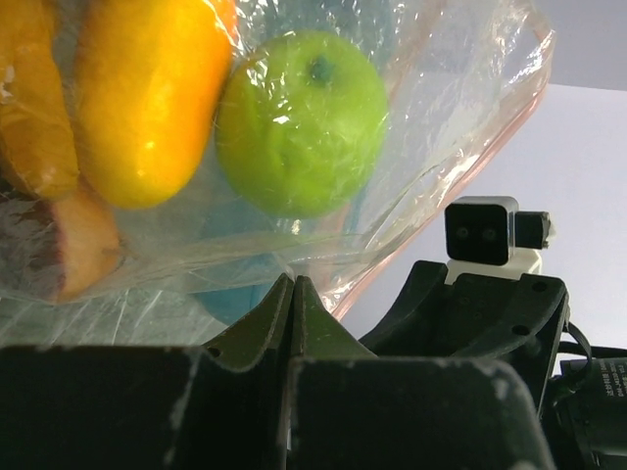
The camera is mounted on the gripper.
In this image, the depth of the green apple at x=302, y=122 is roughly 4.3 inches.
Comparing the spot at pixel x=522, y=404 with the spot at pixel x=609, y=321, the nearer to the camera is the spot at pixel x=522, y=404.
From the viewpoint of this photo, the spot at pixel x=362, y=426 is 1.2 inches away.
The distance of the green apple at x=302, y=122 from the spot at pixel x=522, y=404 is about 3.7 inches.
The spot at pixel x=469, y=274 and the spot at pixel x=563, y=390 sit about 3.8 inches from each other.
Subtracting the depth of the spot at pixel x=563, y=390 from that of the spot at pixel x=581, y=146 gives 19.5 inches.
The spot at pixel x=362, y=426 and the spot at pixel x=531, y=412 are 0.6 inches apart.
From the viewpoint of this photo, the spot at pixel x=531, y=412 is 1.2 inches away.
